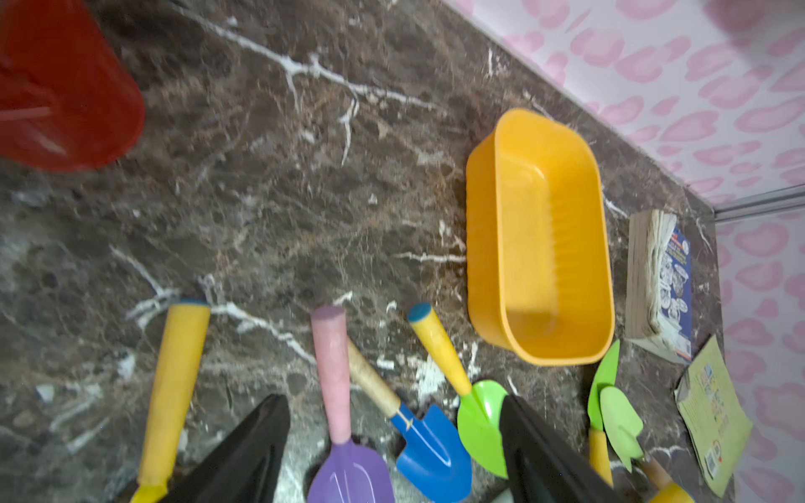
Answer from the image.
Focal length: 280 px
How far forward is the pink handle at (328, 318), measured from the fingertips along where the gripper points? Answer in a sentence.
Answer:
Ignoring sideways offset, the pink handle at (328, 318) is ahead of the fingertips along the approach axis by 10.9 centimetres.
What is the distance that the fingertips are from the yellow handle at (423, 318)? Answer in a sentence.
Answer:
The straight-line distance between the gripper tips and the yellow handle at (423, 318) is 15.4 centimetres.
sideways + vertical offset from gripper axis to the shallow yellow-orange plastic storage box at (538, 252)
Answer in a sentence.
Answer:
To center the shallow yellow-orange plastic storage box at (538, 252) on the tool axis, the gripper moves 18.8 centimetres to the right and 8.0 centimetres down.
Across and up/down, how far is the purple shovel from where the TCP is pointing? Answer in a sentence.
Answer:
Aligning the claw with the purple shovel in the gripper's own frame takes 3.3 centimetres to the left and 17.3 centimetres down.
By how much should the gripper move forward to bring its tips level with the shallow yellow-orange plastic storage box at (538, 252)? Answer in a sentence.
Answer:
Along the tool axis, the shallow yellow-orange plastic storage box sits beyond the tool tip by 26.4 centimetres.
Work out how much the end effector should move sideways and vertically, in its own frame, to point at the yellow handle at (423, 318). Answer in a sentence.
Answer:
The sideways and vertical offset from the gripper's axis to the yellow handle at (423, 318) is 2.5 centimetres to the right and 7.4 centimetres down.
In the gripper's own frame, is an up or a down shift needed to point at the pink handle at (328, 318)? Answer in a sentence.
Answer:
For pointing at the pink handle at (328, 318), the required vertical shift in gripper coordinates is down.
